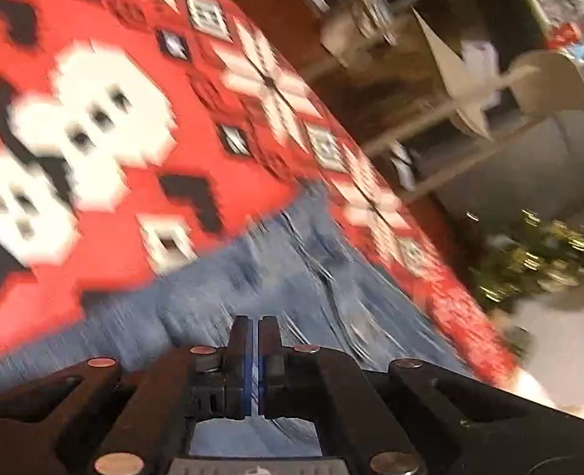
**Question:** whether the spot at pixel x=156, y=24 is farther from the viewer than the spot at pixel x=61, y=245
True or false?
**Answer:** True.

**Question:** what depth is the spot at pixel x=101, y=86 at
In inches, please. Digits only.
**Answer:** 8

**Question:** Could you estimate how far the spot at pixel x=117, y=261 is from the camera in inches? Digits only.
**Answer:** 7

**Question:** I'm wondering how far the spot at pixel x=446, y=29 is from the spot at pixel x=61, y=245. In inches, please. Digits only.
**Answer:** 69

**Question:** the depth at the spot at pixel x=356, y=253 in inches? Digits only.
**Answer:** 13

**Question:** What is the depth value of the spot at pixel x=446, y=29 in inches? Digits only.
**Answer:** 62

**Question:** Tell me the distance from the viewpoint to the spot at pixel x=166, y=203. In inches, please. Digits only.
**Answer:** 8

